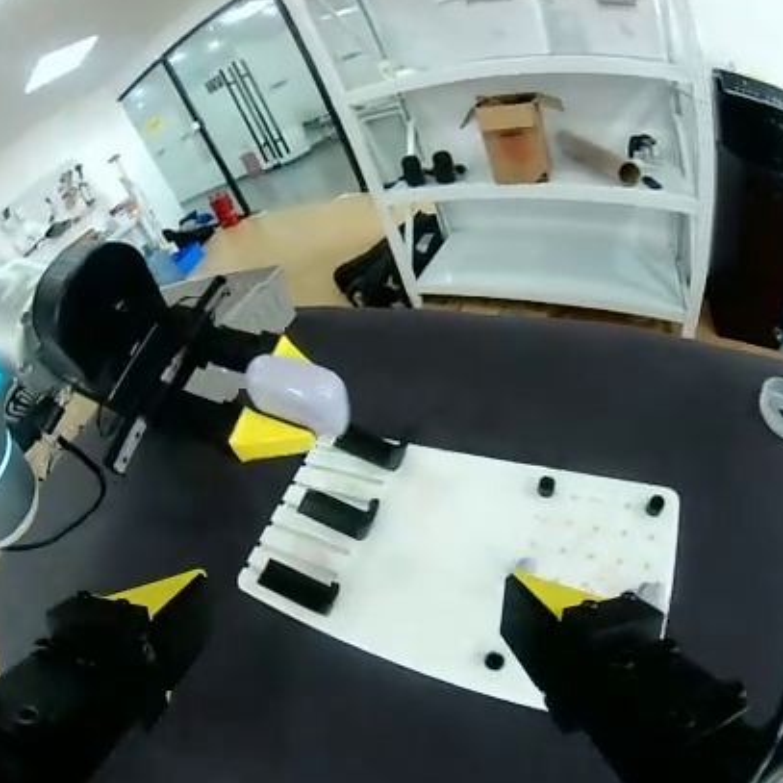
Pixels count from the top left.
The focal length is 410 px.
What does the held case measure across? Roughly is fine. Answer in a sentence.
Measured across, the held case comes to 3 cm.

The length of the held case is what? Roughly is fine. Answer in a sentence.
At its longest, the held case measures roughly 5 cm.

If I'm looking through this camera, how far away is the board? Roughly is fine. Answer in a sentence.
Relative to the camera, the board sits at a depth of 26 cm.

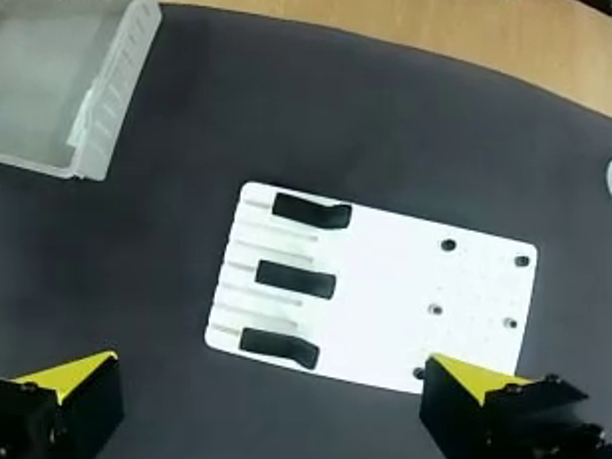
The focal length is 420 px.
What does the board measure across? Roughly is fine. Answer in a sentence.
Measured across, the board comes to 16 cm.

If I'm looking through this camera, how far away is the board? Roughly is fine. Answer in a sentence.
Relative to the camera, the board sits at a depth of 36 cm.

